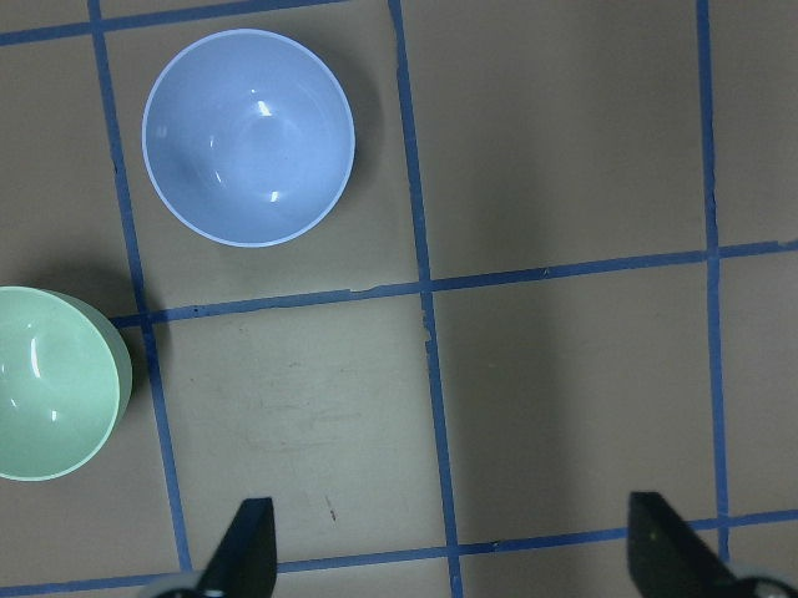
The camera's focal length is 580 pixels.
[request] Which side would I find the green bowl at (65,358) on relative to my fingers, left or right? Answer in a sentence.
[reply] To reach the green bowl, the hand has to go left.
[request] tcp to the green bowl along the approach axis, how far
Answer in a sentence.
[reply] Looking down the gripper's axis, the fingertips are behind the green bowl by 32.9 cm.
